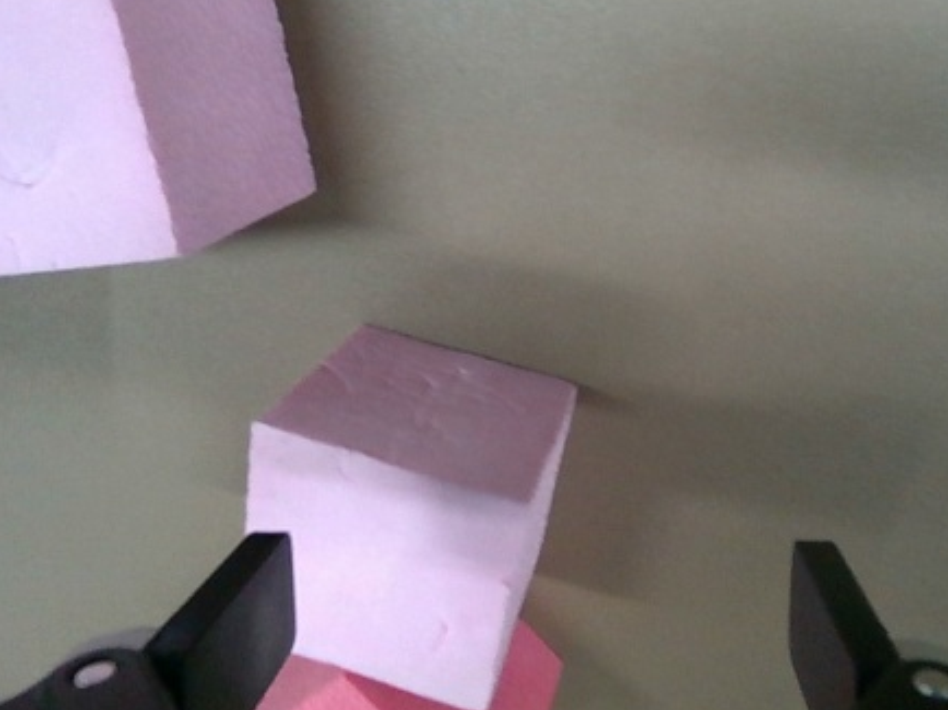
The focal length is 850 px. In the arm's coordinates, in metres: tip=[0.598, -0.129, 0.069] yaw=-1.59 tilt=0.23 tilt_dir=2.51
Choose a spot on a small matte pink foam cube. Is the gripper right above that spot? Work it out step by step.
Small matte pink foam cube: at (97, 103)
Where the gripper would land: (594, 417)
Gap right in the image ≈ -0.087 m
Gap up in the image ≈ 0.091 m
Image right, in the arm's axes = (cos(yaw), sin(yaw)) = (cos(-1.59), sin(-1.59)) = (-0.019, -1.000)
Image up, in the arm's axes = (-sin(yaw), cos(yaw)) = (1.000, -0.019)
Move = gap right * image right + gap up * image up = -0.087 * (-0.019, -1.000) + 0.091 * (1.000, -0.019) = (0.093, 0.085) m
New position = tip + move = (0.598, -0.129) + (0.093, 0.085) = (0.691, -0.044) m
Length of the move = sqrt(0.093^2 + 0.085^2) = 0.126 m
Lined up (within 0.02 m)? 0.126 >= 0.02, so no
